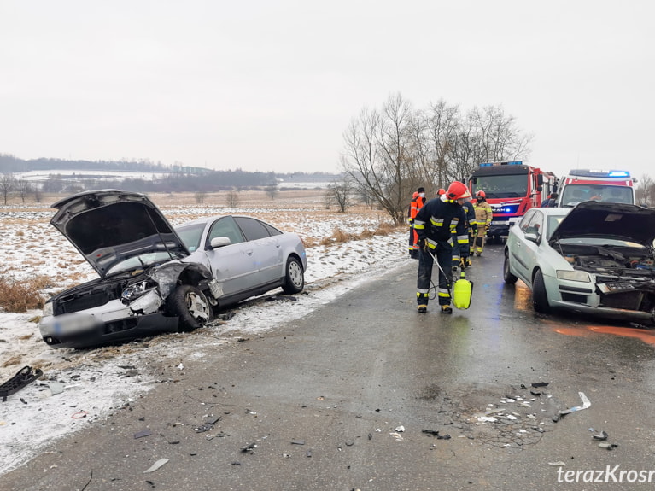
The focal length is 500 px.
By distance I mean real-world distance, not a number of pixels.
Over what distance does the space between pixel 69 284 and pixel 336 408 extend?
7872 millimetres

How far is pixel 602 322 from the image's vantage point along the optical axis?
22.8 ft

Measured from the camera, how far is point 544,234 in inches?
314

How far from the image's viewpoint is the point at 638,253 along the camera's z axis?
7.36 metres

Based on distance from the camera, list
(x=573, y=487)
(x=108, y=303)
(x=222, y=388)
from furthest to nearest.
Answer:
(x=108, y=303)
(x=222, y=388)
(x=573, y=487)

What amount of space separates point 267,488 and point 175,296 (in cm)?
382

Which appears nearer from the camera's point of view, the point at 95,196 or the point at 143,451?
the point at 143,451

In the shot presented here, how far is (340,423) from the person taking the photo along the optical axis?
3640mm

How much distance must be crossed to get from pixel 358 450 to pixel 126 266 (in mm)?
4593

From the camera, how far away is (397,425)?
3587 millimetres

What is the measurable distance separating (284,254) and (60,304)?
12.3ft

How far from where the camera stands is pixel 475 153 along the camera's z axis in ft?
143

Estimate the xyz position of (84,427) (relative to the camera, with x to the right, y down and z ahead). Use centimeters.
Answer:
(-176, 132, 368)

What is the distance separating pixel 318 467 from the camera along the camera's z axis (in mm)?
3048

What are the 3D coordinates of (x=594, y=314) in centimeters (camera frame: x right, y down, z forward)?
(398, 103, 741)

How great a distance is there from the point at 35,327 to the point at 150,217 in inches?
89.2

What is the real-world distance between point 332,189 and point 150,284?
55.2m

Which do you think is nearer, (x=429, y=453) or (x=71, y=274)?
(x=429, y=453)

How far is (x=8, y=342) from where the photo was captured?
631 cm

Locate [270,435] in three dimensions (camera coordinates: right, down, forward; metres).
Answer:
(-0.39, 1.32, 3.47)

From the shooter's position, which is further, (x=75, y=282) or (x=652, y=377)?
(x=75, y=282)

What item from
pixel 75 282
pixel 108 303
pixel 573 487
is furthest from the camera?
pixel 75 282

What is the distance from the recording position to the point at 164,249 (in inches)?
273
